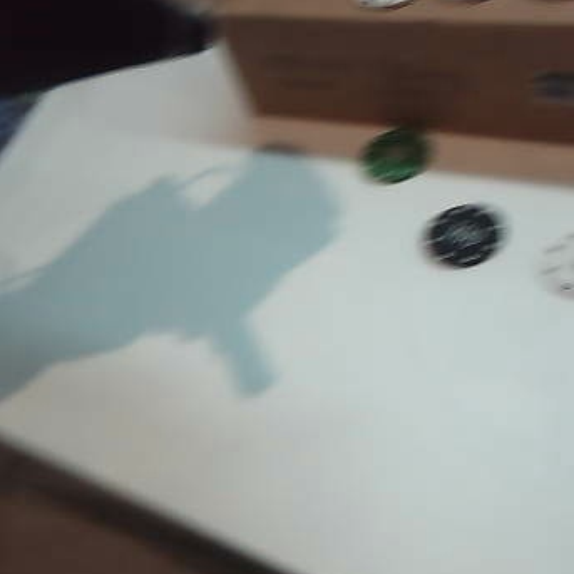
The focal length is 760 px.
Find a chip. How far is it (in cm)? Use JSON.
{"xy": [395, 154], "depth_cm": 41.4}
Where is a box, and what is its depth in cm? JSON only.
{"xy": [509, 71], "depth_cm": 36.1}
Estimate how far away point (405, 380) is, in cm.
34.0
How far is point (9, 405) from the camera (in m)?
0.406
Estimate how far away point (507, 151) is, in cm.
39.2
